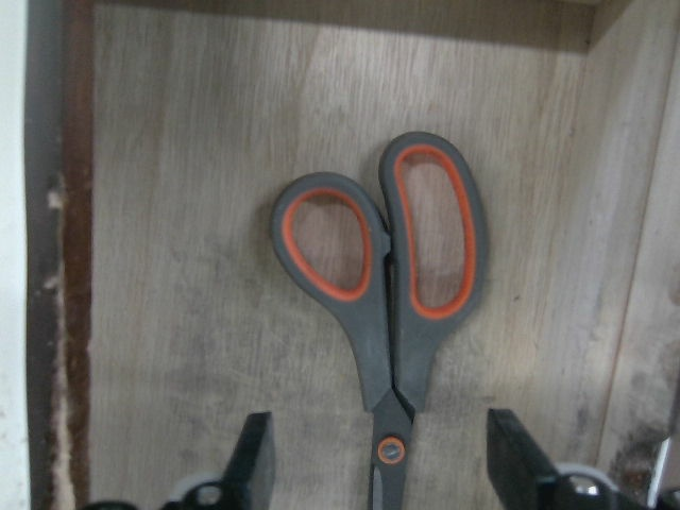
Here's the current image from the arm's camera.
Operator: I'd like the distance from the camera to the surface at (289, 387). In centimetres, please. No need to be exact. Spell it out.
Robot: nineteen centimetres
Operator: I'd like the distance from the camera to the surface at (429, 22). In centimetres, please. No need to be exact. Spell it out.
Robot: eighteen centimetres
Operator: I'd like the distance from the camera to the surface at (447, 176). In centimetres, please. No need to be exact. Spell it out.
Robot: eighteen centimetres
Operator: I'd like the distance from the camera to the surface at (410, 451). In centimetres, please. No need to be exact. Spell it out.
Robot: twenty centimetres
Operator: I'd like the distance from the camera to the surface at (373, 143). In centimetres, please. No need to be exact. Spell it out.
Robot: eighteen centimetres
Operator: I'd like the distance from the camera to the surface at (420, 75). In centimetres, please. No need to be exact. Spell it out.
Robot: eighteen centimetres
Operator: How far away does the surface at (303, 294) sit from the point where this was shot (centimetres)? No need to be exact. Spell it out.
Robot: nineteen centimetres
Operator: How far would I have to move to get from the surface at (303, 294) to the surface at (373, 143) in a straight line (centimetres)? No need to be exact. Spell it out.
Robot: six centimetres
